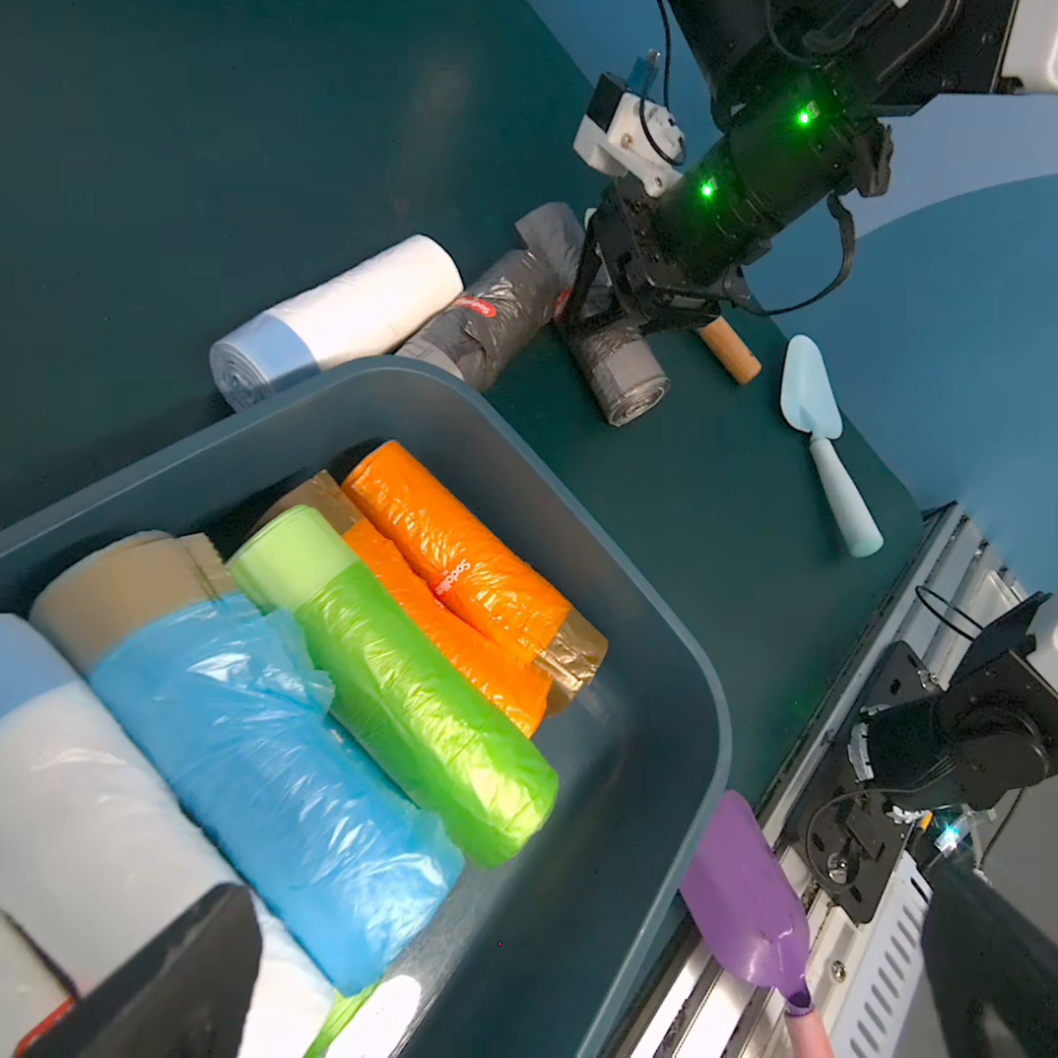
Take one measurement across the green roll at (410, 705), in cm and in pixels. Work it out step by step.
Physical size ≈ 14.7 cm
Edges: (254, 536), (531, 835)
Size in the image = √((531 − 254)² + (835 − 536)²) = 408 px
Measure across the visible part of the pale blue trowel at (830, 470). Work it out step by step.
Physical size ≈ 18.6 cm
Edges: (789, 344), (859, 556)
Size in the image = √((859 − 789)² + (556 − 344)²) = 223 px
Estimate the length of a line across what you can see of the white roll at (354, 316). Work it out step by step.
Physical size ≈ 14.6 cm
Edges: (218, 386), (455, 266)
Size in the image = √((455 − 218)² + (386 − 266)²) = 266 px
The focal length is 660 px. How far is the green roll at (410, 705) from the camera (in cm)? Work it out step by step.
Distance from the camera = focal length × physical size / size in the image = 660 × 14.7 / 408 = 23.8 cm
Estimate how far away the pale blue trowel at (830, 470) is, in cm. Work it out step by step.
Distance from the camera = focal length × physical size / size in the image = 660 × 18.6 / 223 = 55.0 cm
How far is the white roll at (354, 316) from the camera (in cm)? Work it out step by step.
Distance from the camera = focal length × physical size / size in the image = 660 × 14.6 / 266 = 36.2 cm
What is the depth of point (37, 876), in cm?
17.2
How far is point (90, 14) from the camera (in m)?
0.385
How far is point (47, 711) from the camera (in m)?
0.184
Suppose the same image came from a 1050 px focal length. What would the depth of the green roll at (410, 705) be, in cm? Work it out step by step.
Distance from the camera = focal length × physical size / size in the image = 1050 × 14.7 / 408 = 37.8 cm
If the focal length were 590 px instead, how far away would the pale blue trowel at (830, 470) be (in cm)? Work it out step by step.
Distance from the camera = focal length × physical size / size in the image = 590 × 18.6 / 223 = 49.2 cm
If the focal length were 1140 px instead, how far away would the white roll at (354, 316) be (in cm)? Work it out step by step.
Distance from the camera = focal length × physical size / size in the image = 1140 × 14.6 / 266 = 62.6 cm
